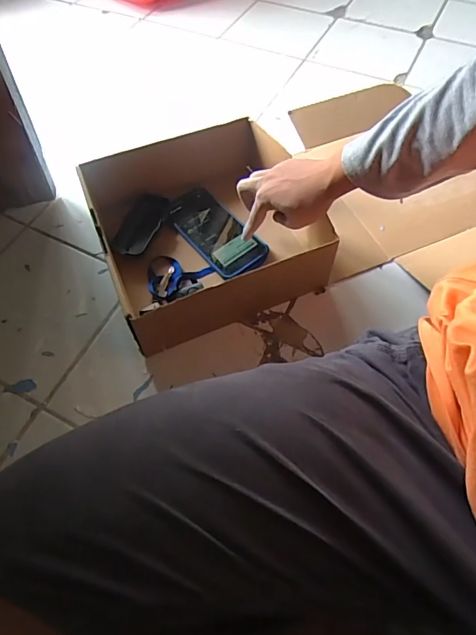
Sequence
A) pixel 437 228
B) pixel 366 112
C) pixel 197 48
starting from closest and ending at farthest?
pixel 437 228 → pixel 366 112 → pixel 197 48

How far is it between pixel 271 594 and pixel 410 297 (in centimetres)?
40.5

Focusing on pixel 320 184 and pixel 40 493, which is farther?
pixel 320 184

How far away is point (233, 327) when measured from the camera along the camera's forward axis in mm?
575

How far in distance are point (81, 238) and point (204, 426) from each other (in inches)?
17.10

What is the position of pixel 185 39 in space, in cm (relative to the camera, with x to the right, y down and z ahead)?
(-12.1, -64.3, 97.9)

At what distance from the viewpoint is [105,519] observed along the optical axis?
0.276 meters

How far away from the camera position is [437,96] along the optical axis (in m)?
0.379

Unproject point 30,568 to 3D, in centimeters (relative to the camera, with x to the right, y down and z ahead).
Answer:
(-11.4, 13.6, 26.2)

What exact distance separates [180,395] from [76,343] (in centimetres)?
27.5

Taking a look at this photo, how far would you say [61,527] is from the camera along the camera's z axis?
0.887 feet

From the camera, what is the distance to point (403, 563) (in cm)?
31.1

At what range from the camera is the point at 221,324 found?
1.877 ft

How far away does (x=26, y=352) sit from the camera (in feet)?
1.845

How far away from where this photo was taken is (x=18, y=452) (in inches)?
19.96

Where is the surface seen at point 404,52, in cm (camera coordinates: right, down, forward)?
(36.2, -57.4, 92.5)

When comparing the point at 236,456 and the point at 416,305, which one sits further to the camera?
the point at 416,305

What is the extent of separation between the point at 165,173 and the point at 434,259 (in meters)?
0.399

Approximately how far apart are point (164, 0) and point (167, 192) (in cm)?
65.3

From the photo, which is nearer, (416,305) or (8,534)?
(8,534)

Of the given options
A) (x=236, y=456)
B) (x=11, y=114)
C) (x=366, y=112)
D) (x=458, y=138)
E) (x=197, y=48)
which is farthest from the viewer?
(x=197, y=48)

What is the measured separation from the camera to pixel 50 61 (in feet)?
3.694

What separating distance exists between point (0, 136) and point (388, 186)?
487 millimetres
